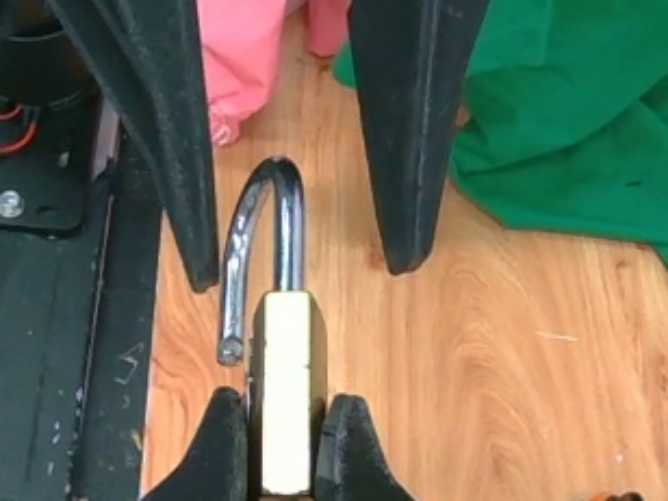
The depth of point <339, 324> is 0.479 meters.
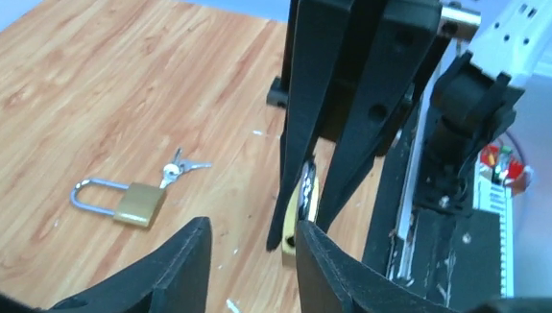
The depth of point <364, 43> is 0.179 meters.
